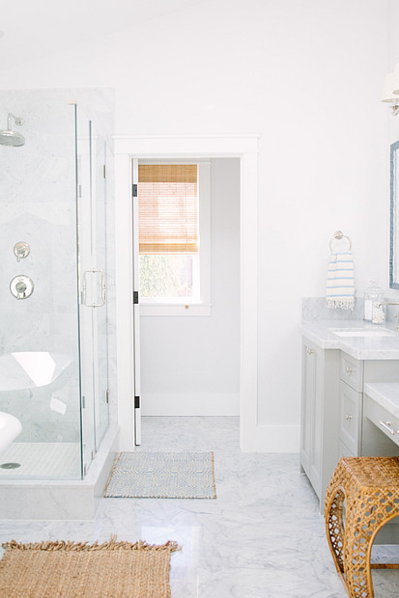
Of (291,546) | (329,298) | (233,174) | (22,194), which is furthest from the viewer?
(233,174)

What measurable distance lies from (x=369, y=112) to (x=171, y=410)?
2.70 m

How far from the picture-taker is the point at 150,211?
16.7ft

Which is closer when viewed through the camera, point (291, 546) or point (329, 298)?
point (291, 546)

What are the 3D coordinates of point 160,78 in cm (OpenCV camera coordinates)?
(-25, -138, 397)

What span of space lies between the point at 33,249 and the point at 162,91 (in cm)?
142

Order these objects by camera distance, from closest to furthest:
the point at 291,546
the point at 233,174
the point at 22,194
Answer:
the point at 291,546 < the point at 22,194 < the point at 233,174

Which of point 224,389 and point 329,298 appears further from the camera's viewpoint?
point 224,389

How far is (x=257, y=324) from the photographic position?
405 centimetres

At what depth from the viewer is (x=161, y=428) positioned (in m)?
4.69

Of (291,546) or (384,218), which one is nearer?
(291,546)

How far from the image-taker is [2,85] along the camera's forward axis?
3.93 meters

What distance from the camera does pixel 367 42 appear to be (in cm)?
395

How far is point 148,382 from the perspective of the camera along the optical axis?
5125 millimetres

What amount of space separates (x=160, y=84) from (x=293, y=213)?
116 centimetres

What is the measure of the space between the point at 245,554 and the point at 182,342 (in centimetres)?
258

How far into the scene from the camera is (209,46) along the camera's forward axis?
396 centimetres

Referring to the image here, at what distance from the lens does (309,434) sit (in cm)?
345

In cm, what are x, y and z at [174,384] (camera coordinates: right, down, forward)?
(-21, 71, 513)

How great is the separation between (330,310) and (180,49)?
189 cm

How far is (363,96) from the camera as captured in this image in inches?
156

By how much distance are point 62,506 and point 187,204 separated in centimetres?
282

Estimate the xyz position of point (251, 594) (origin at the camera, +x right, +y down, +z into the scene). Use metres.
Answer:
(0.20, 1.11, 2.32)
